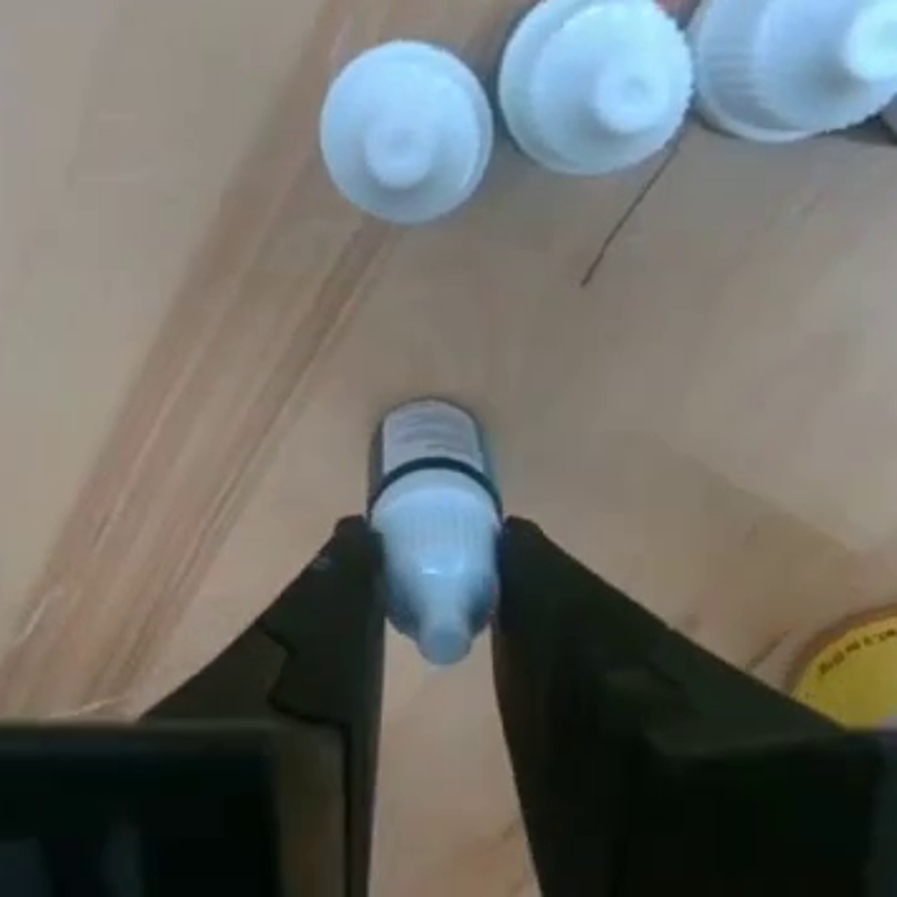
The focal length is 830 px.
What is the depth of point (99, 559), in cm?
14.7
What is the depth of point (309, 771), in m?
0.049
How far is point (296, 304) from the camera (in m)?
0.124
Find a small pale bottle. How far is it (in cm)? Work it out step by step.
Pixel: (433, 524)
Edge pixels: (382, 542), (501, 517)
Span in pixels = √((501 − 382)² + (542 − 517)²) = 122 px
Real span ≈ 1.6 cm
Distance from the camera = focal length × real span / span in pixels = 830 × 1.6 / 122 = 10.9 cm
